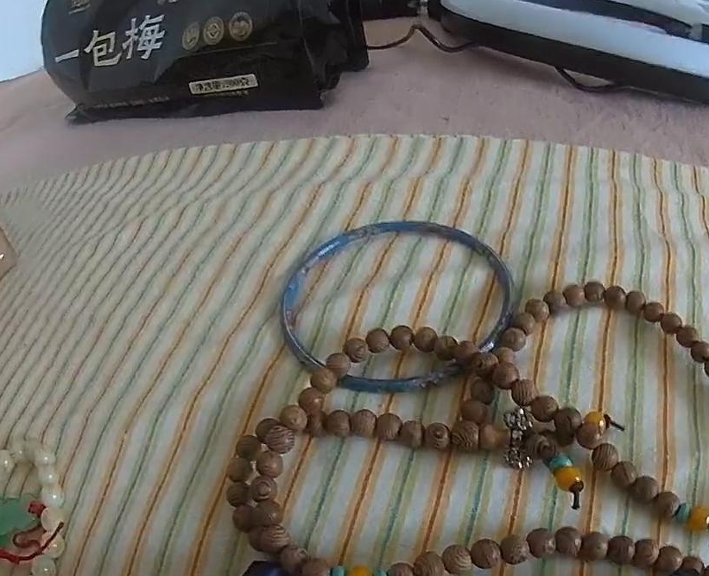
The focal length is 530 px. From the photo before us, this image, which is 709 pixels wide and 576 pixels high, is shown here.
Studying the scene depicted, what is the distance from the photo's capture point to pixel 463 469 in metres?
0.12

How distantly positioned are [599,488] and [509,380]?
0.117ft

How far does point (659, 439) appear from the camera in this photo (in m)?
0.12

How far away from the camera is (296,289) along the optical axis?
0.17m

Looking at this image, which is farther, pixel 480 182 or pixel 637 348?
pixel 480 182

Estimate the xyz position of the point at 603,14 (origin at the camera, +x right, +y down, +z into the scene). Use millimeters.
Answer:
(192, -253, 385)

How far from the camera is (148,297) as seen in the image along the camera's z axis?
0.609 feet

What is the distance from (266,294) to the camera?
174mm

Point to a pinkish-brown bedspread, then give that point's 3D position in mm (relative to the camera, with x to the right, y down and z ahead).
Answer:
[465, 108], at (51, -93, 257)

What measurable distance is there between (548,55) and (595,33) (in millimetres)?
30

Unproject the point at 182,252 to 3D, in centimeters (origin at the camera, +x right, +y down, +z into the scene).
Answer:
(-6.6, -1.6, 19.9)

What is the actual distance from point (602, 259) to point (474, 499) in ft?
0.30

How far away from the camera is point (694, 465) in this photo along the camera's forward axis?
0.11m

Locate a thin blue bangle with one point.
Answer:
[395,301]

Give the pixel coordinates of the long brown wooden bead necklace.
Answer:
[551, 539]

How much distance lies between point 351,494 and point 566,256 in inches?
4.02

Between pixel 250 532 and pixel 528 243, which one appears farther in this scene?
pixel 528 243

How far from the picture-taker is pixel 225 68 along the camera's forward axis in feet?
0.92

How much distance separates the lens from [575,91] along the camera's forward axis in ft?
0.86

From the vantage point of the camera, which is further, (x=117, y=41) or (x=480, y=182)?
(x=117, y=41)
